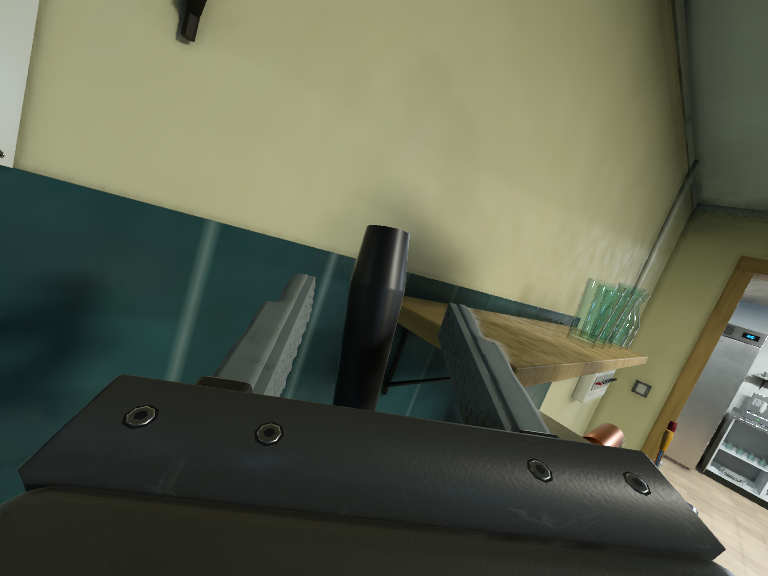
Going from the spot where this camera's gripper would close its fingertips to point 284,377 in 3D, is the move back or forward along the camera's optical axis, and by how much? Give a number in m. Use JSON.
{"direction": "back", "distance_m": 0.049}

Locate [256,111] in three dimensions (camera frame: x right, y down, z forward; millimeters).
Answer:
(-126, -175, 315)

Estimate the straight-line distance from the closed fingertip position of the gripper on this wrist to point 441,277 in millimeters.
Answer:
460

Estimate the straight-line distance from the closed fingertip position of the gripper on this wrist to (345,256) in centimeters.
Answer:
29.4

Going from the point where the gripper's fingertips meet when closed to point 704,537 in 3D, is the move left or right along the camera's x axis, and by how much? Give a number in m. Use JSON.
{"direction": "right", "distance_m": 0.058}

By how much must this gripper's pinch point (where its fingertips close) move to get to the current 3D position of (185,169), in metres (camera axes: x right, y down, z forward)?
(-0.181, -0.119, 0.142)

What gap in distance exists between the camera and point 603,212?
40.53 inches

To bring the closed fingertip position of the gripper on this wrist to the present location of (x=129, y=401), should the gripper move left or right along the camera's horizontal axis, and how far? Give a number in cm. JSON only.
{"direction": "left", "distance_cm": 4.1}

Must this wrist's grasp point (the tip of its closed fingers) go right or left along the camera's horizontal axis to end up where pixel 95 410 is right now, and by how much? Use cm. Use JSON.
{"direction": "left", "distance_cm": 4.4}

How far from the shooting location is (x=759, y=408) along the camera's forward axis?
165.86 inches

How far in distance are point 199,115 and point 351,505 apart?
346mm

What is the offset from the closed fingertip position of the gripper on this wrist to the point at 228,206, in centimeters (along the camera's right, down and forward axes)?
(-15.8, -9.3, 17.5)

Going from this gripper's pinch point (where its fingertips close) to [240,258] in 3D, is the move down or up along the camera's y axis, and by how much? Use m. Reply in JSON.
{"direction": "up", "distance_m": 0.042}

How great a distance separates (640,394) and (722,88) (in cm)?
177.8

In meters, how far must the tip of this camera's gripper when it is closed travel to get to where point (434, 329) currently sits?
0.271

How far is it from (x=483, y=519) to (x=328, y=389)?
1.575ft

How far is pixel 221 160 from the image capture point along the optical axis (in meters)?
0.310

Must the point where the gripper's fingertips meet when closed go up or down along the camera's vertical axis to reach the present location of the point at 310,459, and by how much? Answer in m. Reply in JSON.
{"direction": "down", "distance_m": 0.019}

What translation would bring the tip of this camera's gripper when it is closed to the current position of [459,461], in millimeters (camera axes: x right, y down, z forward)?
(16, 22, -94)

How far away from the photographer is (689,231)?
6.677 feet
